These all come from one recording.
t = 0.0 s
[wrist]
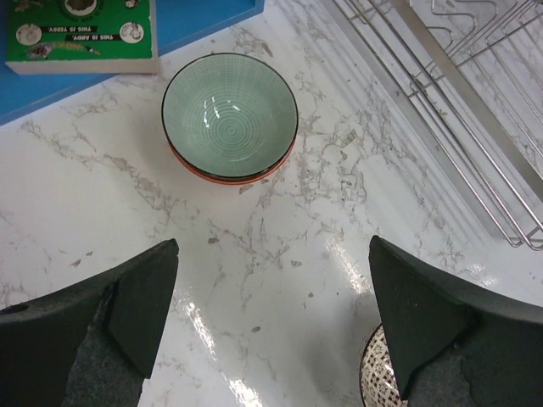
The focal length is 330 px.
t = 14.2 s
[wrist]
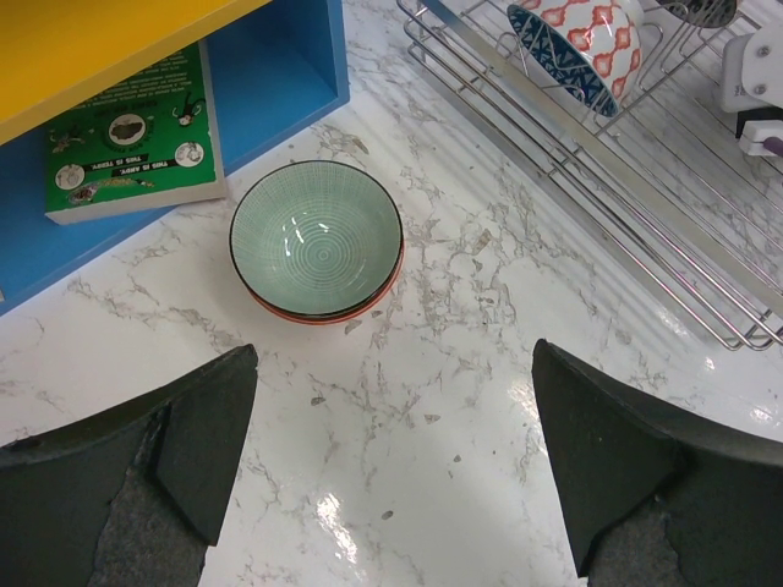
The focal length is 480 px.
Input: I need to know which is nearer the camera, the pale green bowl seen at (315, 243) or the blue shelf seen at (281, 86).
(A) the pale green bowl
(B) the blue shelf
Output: (A) the pale green bowl
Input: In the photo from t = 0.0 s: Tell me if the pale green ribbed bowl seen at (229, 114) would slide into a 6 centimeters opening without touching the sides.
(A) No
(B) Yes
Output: (A) No
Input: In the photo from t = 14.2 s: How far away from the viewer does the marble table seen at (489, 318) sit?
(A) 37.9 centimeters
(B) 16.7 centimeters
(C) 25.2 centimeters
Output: (A) 37.9 centimeters
